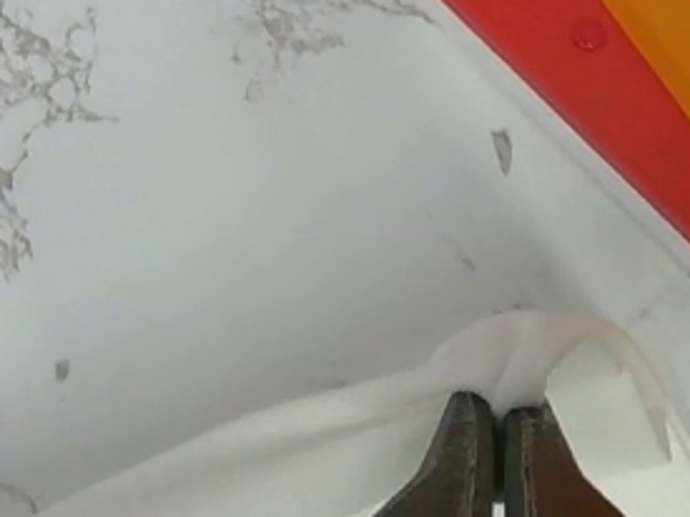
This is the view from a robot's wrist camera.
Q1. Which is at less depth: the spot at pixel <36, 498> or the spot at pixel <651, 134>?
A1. the spot at pixel <651, 134>

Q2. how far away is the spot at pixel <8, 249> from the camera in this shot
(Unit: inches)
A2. approximately 12.2 inches

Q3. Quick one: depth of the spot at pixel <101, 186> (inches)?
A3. approximately 12.0 inches

